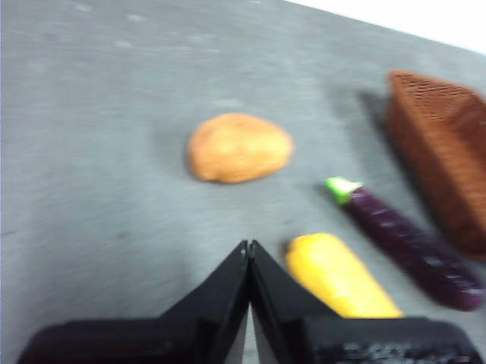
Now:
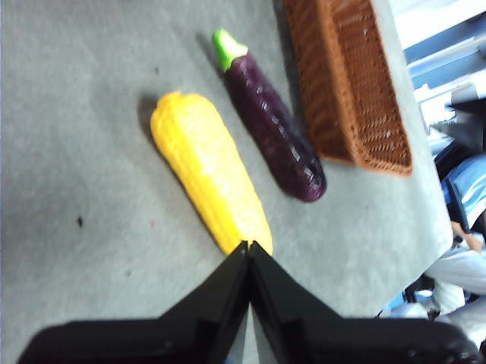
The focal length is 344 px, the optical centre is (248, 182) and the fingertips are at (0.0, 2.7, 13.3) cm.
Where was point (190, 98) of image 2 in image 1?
[315, 236]
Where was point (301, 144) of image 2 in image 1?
[436, 250]
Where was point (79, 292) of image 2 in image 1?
out of view
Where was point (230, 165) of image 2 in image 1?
[361, 285]
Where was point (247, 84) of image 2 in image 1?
[364, 210]
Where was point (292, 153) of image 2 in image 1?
[427, 261]
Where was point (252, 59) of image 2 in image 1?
[367, 188]
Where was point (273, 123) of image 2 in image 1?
[400, 237]
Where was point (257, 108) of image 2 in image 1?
[378, 227]
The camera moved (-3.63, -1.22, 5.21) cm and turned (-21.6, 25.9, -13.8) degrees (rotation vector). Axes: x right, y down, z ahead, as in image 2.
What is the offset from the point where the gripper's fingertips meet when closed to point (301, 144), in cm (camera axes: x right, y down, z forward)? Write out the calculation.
In image 1: (436, 250)
Lens distortion: small
Corrected for the turn = (436, 250) rotated by (21.6, -25.9, 13.8) degrees = (259, 138)
Parallax in x = 259 - 301 = -42 px
Pixels from centre = 259 - 248 = 11 px
Depth = (focal length * move right - pixels from centre * move ahead) / parallax = (344 * (-3.63) - 11 * 5.21) / (-42) = (-1248.72 - 57.31) / (-42) = -1306.03 / (-42) = 31.1 cm
Right of the camera = (x - centre x) * depth / focal length = (301 - 248) * 31.1 / 344 = 4.8 cm
Down from the camera = (y - centre y) * depth / focal length = (144 - 182) * 31.1 / 344 = -3.4 cm
From the fingertips = (right, down, depth) - fingertips = (4.8, -3.4, 31.1) - (0.0, 2.7, 13.3) = (4.8, -6.1, 17.8) cm
Would closing now pinch that exact spot? no
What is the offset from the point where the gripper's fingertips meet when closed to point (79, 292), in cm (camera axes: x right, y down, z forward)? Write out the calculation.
In image 1: out of view, so can't triangulate
Estimated depth ~ 17.0 cm
Right of the camera = (x - centre x) * depth / focal length = (79 - 248) * 17.0 / 344 = -8.4 cm
Down from the camera = (y - centre y) * depth / focal length = (292 - 182) * 17.0 / 344 = 5.4 cm
From the fingertips = (right, down, depth) - fingertips = (-8.4, 5.4, 17.0) - (0.0, 2.7, 13.3) = (-8.4, 2.7, 3.7) cm
Would closing now pinch that exact spot? no
